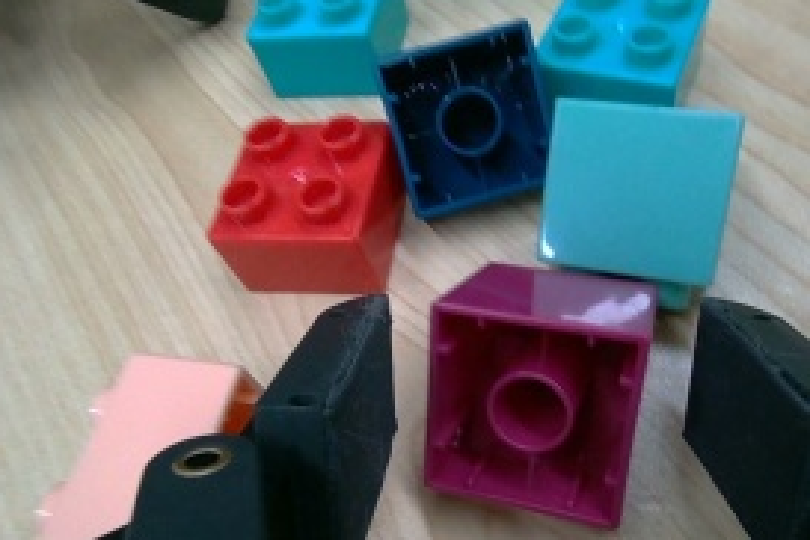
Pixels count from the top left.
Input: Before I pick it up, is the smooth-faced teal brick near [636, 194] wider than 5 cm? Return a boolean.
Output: false
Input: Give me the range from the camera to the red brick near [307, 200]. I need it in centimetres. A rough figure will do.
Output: 12 cm
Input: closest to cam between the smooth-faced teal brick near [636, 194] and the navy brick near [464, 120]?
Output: the smooth-faced teal brick
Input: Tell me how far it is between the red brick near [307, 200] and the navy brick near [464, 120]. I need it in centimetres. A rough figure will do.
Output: 4 cm
